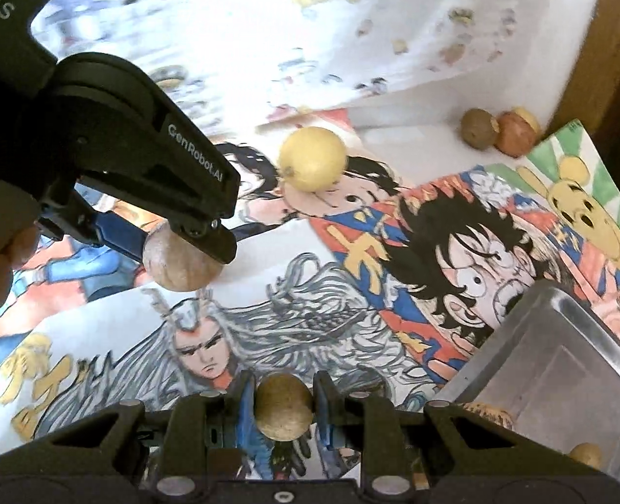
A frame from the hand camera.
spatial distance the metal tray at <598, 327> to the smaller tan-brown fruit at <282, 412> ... 0.289 metres
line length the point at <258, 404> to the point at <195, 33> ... 0.237 metres
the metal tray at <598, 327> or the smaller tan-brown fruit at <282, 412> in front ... the smaller tan-brown fruit
